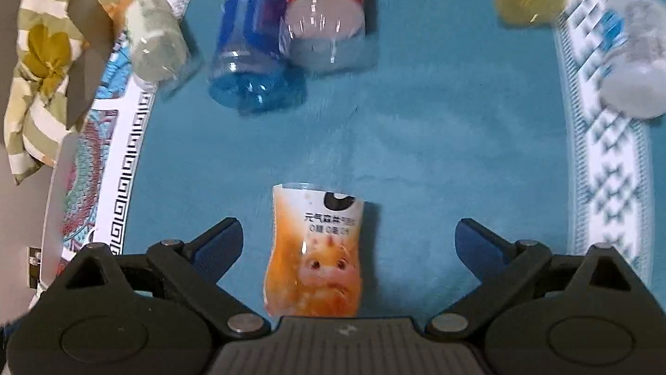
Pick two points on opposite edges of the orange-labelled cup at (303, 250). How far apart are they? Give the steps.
Actual span ≈ 5.0 cm
Endpoints: (271, 250), (358, 252)
Span in the image = sqrt((358 - 271)^2 + (252 - 250)^2) = 87 px
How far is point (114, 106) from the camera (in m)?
0.358
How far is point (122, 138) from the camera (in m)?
0.335
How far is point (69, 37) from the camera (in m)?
0.760
